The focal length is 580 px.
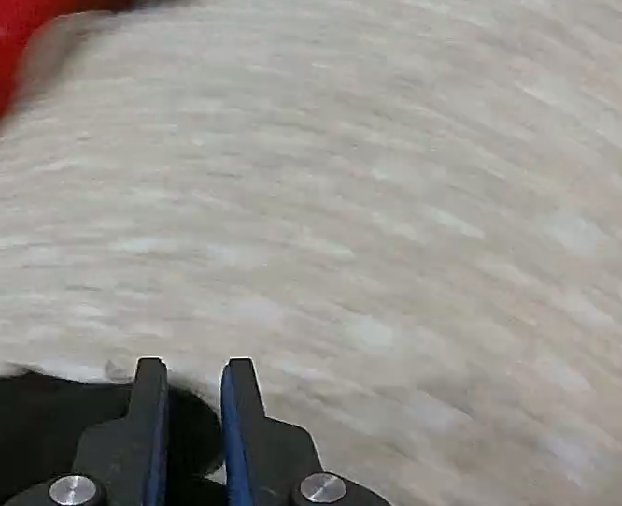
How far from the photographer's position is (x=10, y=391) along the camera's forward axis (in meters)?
0.25

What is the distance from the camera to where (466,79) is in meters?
0.33

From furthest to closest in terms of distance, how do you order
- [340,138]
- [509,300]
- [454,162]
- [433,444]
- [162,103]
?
[162,103] > [340,138] > [454,162] > [509,300] > [433,444]

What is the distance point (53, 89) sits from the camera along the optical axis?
60.9 centimetres

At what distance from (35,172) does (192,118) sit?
0.17 meters

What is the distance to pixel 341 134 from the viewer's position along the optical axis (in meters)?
0.34

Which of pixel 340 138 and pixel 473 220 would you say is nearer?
pixel 473 220

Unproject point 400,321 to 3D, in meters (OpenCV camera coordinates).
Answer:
(0.038, 0.028, 0.238)

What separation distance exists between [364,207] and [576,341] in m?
0.13

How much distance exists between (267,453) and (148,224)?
27.4cm

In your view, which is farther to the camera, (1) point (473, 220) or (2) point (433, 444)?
(1) point (473, 220)

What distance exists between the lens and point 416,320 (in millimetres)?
235

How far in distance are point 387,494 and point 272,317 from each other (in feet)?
0.34

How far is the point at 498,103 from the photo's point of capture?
30.2 centimetres

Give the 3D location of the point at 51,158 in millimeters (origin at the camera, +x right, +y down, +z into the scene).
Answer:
(-233, -86, 481)

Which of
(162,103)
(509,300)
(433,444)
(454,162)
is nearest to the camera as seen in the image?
(433,444)

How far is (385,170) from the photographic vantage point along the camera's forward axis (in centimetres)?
30.3

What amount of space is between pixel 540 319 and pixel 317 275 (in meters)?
0.11

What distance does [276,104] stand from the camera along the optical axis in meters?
0.38

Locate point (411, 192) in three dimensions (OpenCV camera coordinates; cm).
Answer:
(5.1, -2.9, 28.5)

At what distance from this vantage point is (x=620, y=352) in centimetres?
18.6

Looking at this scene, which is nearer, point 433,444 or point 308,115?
point 433,444

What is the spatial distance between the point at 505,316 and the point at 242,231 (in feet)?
0.50
